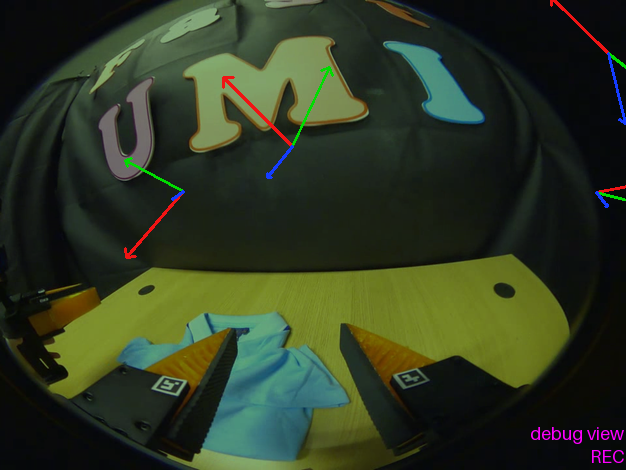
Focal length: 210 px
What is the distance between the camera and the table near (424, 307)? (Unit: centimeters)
about 29.8 cm
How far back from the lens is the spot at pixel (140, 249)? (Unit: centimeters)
about 45.6 cm
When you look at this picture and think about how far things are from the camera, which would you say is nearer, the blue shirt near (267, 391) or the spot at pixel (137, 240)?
the blue shirt near (267, 391)
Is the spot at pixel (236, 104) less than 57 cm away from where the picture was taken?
yes
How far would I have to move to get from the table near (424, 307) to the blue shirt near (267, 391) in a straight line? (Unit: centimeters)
about 27.9 cm
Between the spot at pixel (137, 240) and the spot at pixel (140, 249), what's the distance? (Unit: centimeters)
about 3.3 cm
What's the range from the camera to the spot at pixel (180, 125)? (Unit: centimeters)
about 32.4 cm
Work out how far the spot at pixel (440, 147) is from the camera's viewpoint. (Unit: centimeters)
about 32.7 cm
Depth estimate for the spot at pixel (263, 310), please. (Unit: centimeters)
about 34.2 cm
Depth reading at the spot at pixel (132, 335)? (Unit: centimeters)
about 23.9 cm
